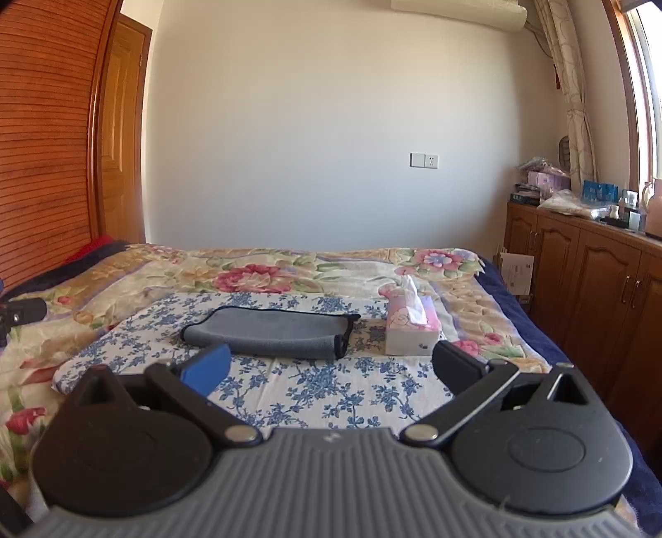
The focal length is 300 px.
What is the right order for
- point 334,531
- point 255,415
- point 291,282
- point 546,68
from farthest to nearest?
point 546,68 > point 291,282 > point 255,415 > point 334,531

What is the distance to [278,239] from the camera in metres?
1.94

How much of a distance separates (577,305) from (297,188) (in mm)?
1649

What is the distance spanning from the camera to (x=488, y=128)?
5.239 ft

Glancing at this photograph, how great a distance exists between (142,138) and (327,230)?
152.1cm

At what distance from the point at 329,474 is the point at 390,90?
194.8cm

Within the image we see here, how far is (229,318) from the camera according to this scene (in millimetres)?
605

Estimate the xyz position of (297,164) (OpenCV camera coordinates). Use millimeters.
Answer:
(-215, -651, 1785)

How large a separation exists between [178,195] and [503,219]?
7.196 feet

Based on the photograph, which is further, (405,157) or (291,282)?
(405,157)

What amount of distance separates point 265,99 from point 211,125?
15.53 inches

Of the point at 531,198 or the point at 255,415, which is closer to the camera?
the point at 255,415

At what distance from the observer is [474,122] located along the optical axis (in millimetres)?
1597

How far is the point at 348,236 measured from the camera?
74.47 inches

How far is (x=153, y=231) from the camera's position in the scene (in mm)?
1998

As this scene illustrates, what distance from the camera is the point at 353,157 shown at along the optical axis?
1745 millimetres

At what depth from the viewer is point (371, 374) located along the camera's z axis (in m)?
0.45

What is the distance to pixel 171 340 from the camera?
1.696ft

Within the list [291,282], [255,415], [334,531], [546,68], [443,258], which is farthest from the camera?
[546,68]

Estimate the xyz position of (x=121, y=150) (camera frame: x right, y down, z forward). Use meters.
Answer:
(-1.414, -0.813, 1.579)

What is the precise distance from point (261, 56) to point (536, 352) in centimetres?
206.9

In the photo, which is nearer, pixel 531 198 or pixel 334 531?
pixel 334 531

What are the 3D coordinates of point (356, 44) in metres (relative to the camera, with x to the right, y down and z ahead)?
(0.142, -1.403, 1.515)
